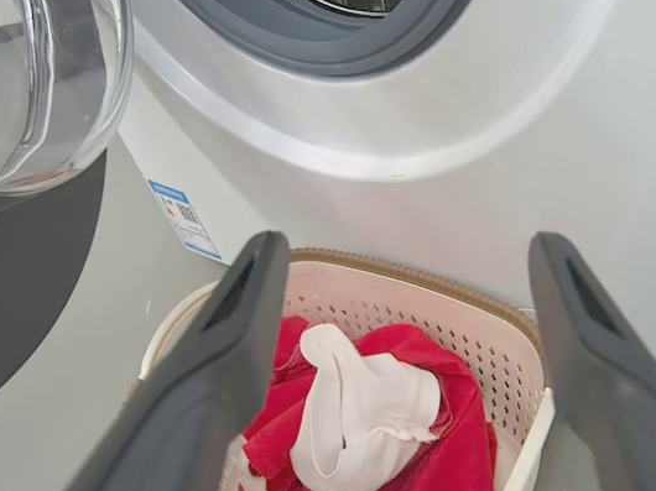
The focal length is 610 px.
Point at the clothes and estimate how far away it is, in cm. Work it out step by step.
Location: (365, 437)
Endpoints: (303, 412), (434, 423)
Apparent size = √((434 − 303)² + (423 − 412)²) = 131 px
True size ≈ 9.4 cm
Depth = focal length × true size / apparent size = 610 × 9.4 / 131 = 43.8 cm
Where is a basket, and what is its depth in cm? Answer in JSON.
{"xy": [489, 350], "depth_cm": 49.7}
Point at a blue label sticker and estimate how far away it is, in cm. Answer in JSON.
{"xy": [180, 214], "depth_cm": 72.9}
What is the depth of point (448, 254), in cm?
48.0
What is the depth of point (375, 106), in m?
0.450
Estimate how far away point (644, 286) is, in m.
0.390
